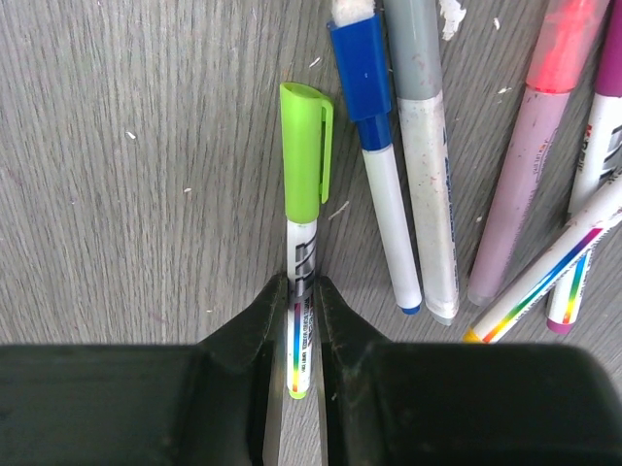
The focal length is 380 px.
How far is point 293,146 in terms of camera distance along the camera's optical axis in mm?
108

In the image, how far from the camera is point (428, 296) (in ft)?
0.481

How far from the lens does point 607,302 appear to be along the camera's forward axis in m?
0.162

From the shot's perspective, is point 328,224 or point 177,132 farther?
point 328,224

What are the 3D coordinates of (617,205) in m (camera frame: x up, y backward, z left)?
(0.009, -0.111, -0.092)

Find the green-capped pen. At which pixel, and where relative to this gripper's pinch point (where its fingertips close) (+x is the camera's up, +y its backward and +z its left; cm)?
(302, 252), offset (1.3, 1.9, -0.1)

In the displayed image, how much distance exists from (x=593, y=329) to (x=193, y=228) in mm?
179

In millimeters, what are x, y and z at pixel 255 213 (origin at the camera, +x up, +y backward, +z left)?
(8, -132, 17)

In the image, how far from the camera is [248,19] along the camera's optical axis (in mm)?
99

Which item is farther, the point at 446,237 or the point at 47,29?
the point at 446,237

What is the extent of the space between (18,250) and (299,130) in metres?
0.114

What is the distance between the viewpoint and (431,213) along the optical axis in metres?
0.120

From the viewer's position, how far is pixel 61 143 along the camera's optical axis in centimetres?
11.6

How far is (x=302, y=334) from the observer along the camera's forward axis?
0.498 ft

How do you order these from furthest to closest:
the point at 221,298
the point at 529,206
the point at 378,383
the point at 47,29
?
the point at 221,298
the point at 529,206
the point at 47,29
the point at 378,383

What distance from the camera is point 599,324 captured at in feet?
0.556

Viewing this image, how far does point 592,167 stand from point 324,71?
87 millimetres

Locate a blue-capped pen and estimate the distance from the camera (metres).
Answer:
[362,73], 0.095 metres

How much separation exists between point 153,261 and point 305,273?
5.8 centimetres
